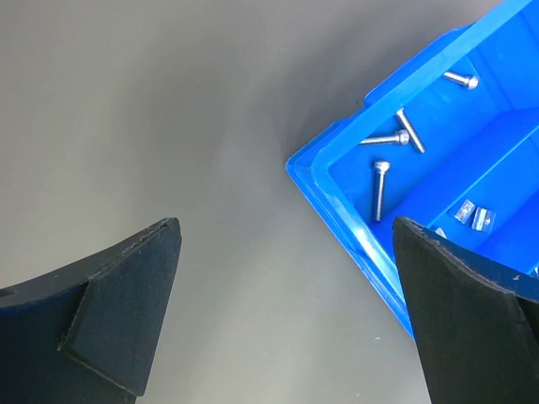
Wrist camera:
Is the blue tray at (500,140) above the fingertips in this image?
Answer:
Yep
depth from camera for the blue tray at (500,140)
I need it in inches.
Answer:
10.9 inches
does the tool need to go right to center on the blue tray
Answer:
Yep
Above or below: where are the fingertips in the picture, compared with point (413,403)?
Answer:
Above
